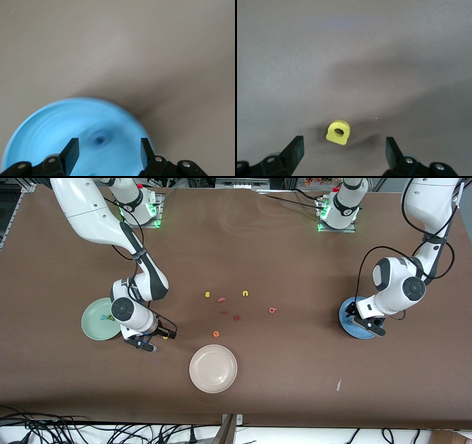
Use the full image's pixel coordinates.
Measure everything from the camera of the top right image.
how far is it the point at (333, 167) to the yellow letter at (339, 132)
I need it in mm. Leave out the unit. 47
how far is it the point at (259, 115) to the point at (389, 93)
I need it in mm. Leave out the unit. 155
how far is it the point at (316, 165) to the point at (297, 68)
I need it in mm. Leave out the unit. 120
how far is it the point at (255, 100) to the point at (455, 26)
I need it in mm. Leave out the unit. 234
